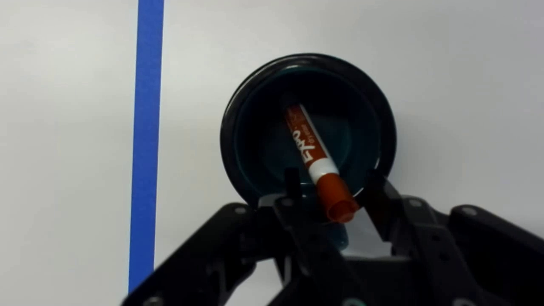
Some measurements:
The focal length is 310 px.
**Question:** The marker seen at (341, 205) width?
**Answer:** ~0.6 inches.

